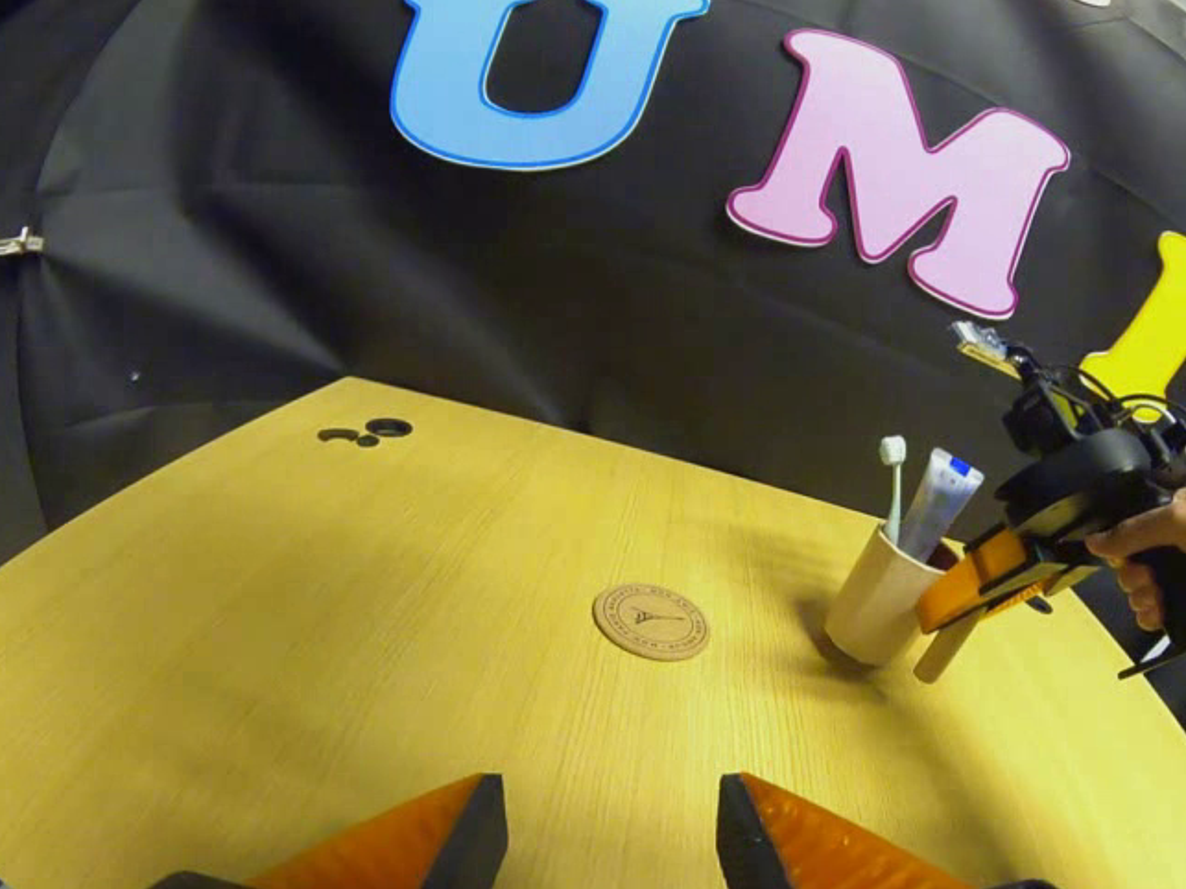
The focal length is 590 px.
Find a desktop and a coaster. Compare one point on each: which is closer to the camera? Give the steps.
Desktop: at (331, 657), depth ≈ 31.3 cm
Coaster: at (652, 622), depth ≈ 43.7 cm
Depths: 31.3 < 43.7
Closer: desktop
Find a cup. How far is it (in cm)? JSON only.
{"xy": [884, 592], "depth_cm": 39.9}
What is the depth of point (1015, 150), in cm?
42.1
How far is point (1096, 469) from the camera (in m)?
0.231
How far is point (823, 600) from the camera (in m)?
0.534
